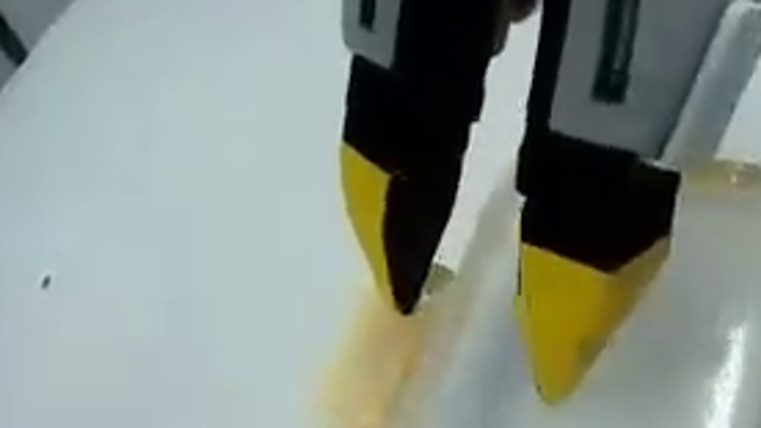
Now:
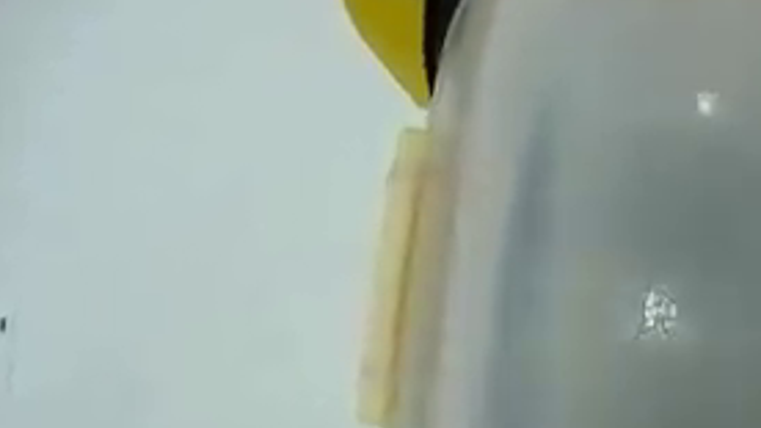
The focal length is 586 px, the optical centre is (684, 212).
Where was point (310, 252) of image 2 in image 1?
[348, 328]
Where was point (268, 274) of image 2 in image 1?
[309, 333]
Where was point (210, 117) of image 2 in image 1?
[290, 189]
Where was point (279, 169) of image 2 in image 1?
[339, 254]
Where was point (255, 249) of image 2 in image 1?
[303, 310]
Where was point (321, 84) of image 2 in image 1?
hidden
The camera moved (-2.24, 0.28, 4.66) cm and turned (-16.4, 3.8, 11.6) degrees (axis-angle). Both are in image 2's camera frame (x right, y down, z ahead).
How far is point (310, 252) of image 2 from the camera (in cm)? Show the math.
In image 1: (348, 328)
Lens distortion: too large to triangulate
Depth ≈ 18.4 cm
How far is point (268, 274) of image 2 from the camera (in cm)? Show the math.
In image 1: (309, 333)
Lens distortion: too large to triangulate
Depth ≈ 18.2 cm
